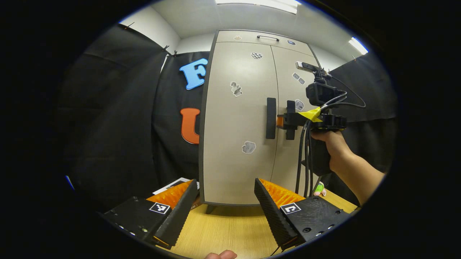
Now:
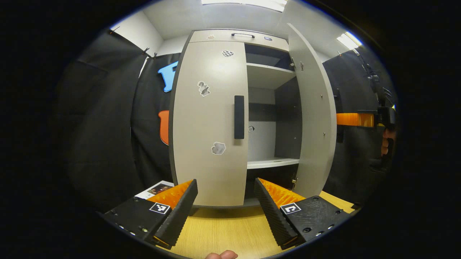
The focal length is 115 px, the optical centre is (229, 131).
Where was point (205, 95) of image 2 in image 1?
[238, 96]
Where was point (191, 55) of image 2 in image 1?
[221, 55]
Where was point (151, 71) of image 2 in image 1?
[172, 69]
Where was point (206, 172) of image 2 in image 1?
[234, 170]
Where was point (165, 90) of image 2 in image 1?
[188, 87]
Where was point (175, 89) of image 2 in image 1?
[207, 88]
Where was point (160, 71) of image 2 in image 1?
[181, 69]
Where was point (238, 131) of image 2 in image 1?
[269, 132]
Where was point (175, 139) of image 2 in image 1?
[205, 137]
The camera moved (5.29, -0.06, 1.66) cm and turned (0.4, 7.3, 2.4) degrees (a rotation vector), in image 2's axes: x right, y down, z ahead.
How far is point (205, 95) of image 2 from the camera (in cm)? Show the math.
Match in image 1: (238, 96)
Lens distortion: too large to triangulate
Depth by eye ≈ 33.9 cm
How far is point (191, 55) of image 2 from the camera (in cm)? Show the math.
Match in image 1: (221, 55)
Lens distortion: too large to triangulate
Depth by eye ≈ 32.5 cm
